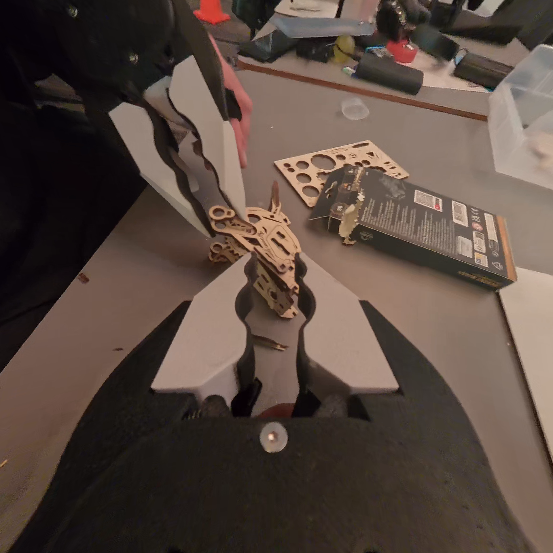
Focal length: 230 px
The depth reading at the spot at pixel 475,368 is 195 millimeters.
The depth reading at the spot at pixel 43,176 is 228 millimeters.
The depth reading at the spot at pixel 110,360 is 169 millimeters.
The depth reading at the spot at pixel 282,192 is 282 millimeters.
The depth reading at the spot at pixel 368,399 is 60 millimeters.
